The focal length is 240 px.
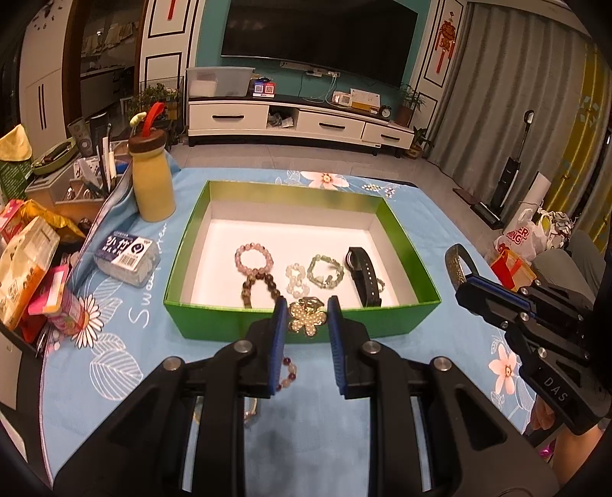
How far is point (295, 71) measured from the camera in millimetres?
1614

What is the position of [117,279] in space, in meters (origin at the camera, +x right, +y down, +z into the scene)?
(-0.249, 0.049, 0.234)

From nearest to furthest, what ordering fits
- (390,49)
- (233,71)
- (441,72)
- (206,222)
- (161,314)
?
(161,314) → (206,222) → (233,71) → (390,49) → (441,72)

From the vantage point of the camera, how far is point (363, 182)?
0.557 metres

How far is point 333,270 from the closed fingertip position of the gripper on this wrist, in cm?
19.7

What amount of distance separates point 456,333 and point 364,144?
6.555 ft

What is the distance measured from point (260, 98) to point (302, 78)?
50.9cm

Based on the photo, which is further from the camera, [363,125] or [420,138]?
[420,138]

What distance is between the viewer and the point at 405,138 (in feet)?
6.612

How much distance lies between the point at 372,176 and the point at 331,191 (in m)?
1.535

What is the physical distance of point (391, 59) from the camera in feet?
5.263

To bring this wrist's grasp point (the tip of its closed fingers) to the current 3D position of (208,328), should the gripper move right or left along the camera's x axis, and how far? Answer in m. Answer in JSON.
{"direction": "left", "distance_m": 0.091}

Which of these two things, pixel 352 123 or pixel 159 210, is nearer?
pixel 159 210

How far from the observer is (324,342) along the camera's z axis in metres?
0.243

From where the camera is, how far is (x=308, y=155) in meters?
1.755

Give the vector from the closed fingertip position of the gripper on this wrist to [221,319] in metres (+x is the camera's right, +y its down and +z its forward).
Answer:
(-0.072, 0.031, 0.054)

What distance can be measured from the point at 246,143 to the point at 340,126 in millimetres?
794

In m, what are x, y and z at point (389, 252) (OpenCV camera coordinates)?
(0.125, 0.014, 0.335)

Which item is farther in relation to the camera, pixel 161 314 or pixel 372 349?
pixel 161 314

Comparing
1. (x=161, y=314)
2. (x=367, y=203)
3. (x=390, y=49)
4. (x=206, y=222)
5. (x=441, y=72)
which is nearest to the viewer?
(x=161, y=314)

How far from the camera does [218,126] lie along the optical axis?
4.943 feet

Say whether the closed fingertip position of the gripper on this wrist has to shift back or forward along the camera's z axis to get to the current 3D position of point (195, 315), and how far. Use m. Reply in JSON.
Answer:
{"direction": "forward", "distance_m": 0.046}

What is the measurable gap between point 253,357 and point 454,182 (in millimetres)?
2780

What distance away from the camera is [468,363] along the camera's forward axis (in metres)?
0.239

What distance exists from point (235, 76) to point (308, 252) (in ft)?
5.259

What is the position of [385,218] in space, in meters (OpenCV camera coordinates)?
(0.124, -0.037, 0.350)

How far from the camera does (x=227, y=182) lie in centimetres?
31.3
